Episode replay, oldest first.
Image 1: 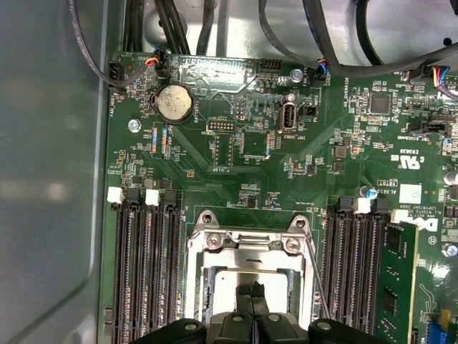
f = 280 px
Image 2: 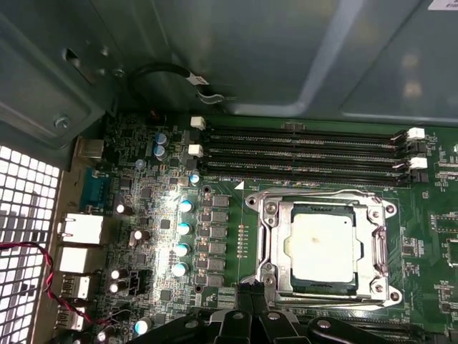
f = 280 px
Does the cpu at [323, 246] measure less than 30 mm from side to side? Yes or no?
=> No.
